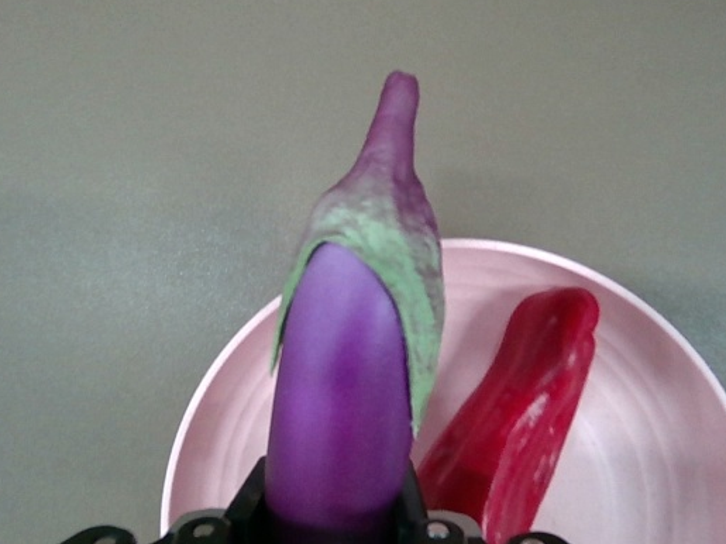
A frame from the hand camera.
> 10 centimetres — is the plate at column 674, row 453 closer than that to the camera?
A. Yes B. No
B. No
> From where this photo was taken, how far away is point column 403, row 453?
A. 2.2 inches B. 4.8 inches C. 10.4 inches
B. 4.8 inches
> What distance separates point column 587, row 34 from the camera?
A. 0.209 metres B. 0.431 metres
A. 0.209 metres
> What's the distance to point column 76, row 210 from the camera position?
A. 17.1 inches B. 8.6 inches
B. 8.6 inches
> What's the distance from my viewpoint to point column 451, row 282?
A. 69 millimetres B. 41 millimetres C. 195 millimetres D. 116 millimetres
C. 195 millimetres
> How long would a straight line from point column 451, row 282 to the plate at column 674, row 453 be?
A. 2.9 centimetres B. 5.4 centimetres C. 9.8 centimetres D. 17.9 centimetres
C. 9.8 centimetres
